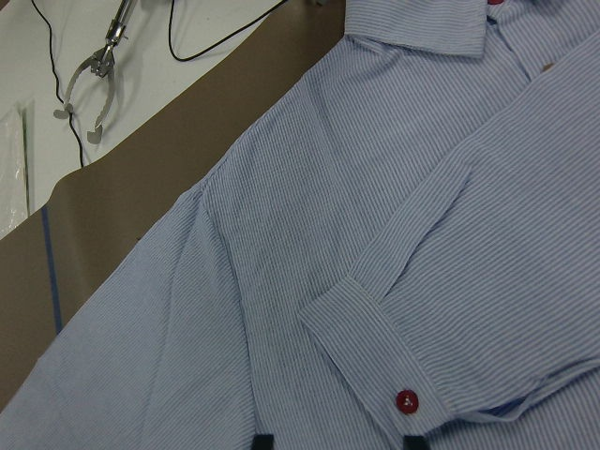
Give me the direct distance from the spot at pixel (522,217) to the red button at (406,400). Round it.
13 cm

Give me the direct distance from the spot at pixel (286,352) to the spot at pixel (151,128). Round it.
26 cm

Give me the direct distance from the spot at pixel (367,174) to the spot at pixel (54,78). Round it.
70 cm

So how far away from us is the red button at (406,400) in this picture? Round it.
25 cm

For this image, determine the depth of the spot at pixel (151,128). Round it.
43 cm

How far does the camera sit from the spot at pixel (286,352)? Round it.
30 cm

